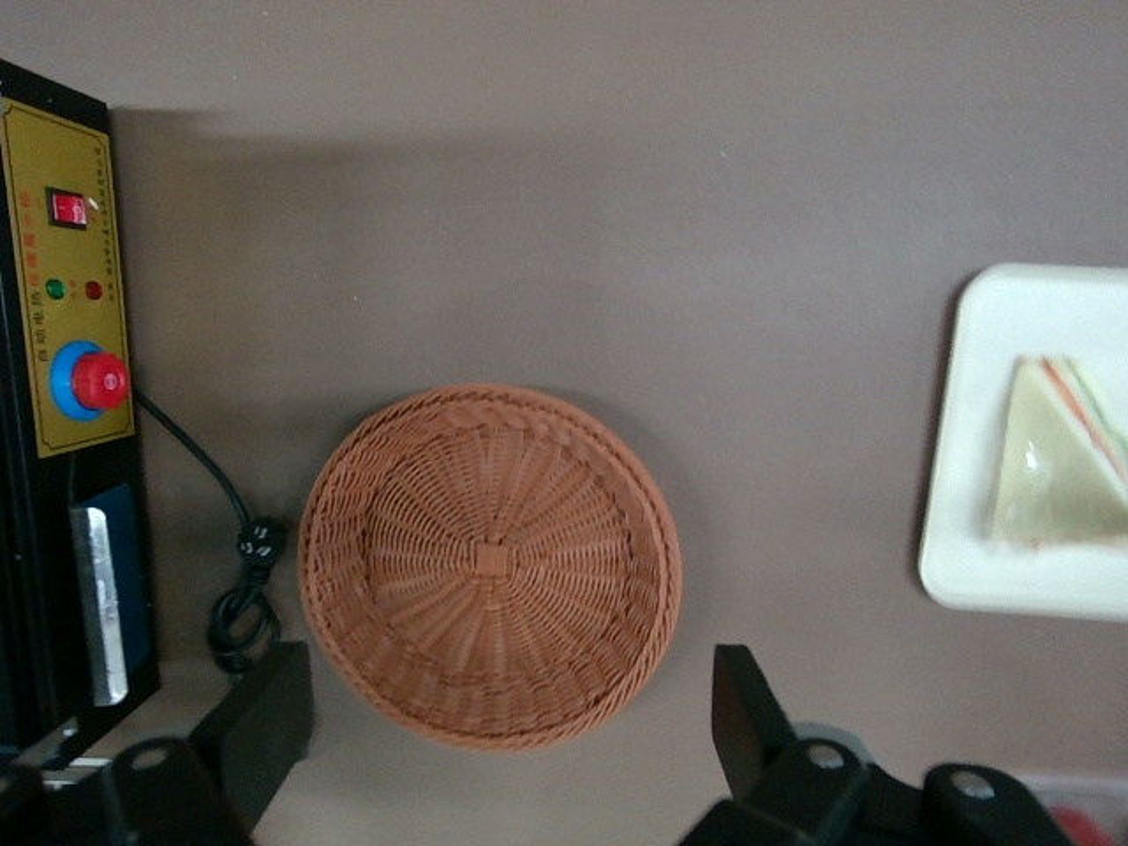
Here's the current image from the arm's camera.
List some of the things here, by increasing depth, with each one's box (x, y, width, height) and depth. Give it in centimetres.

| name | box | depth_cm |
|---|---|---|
| black yellow control box | [0, 62, 159, 696] | 49.3 |
| white square plate | [920, 264, 208, 356] | 50.8 |
| sandwich | [989, 356, 139, 190] | 52.7 |
| brown wicker basket | [300, 384, 382, 365] | 55.4 |

